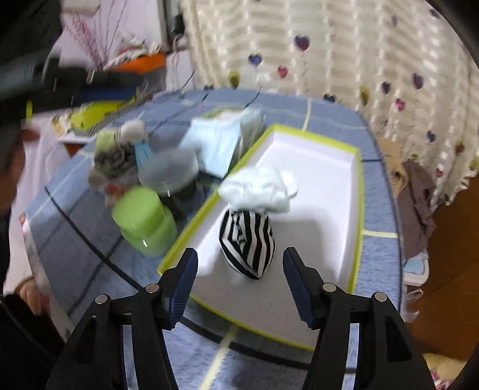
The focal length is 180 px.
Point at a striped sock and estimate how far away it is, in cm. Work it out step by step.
Position in the image: (248, 243)
Opposite edges: (242, 274), (251, 211)
Span in the image = sqrt((251 - 242)^2 + (274 - 211)^2) = 64 px
Real span ≈ 5.9 cm
Distance = focal length * real span / span in the image = 180 * 5.9 / 64 = 16.6 cm
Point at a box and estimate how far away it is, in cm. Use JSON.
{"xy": [357, 192], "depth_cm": 19.6}
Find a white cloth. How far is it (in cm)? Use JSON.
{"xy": [263, 185], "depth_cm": 16.5}
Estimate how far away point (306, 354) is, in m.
0.11
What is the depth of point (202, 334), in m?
0.13
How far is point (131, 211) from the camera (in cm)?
15.1
